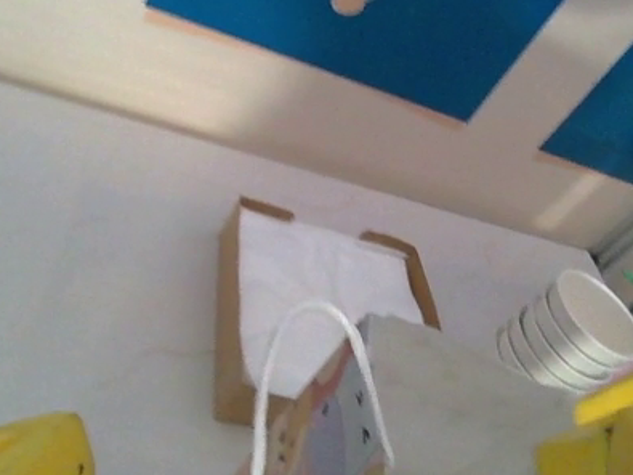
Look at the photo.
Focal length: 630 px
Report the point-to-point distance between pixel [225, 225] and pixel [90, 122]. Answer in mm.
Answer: Around 185 mm
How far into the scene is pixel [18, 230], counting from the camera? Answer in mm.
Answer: Around 535 mm
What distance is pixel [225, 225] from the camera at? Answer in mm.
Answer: Around 631 mm
